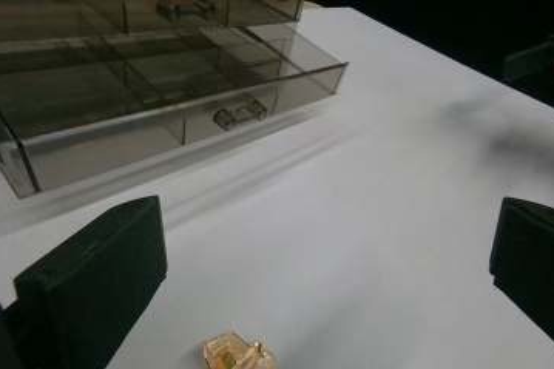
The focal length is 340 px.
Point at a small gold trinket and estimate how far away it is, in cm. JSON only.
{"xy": [239, 355], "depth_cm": 14.3}
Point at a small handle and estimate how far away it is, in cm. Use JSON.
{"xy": [241, 115], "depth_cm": 20.5}
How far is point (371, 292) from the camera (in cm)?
19.6
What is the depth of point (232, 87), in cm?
28.0
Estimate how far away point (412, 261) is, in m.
0.221
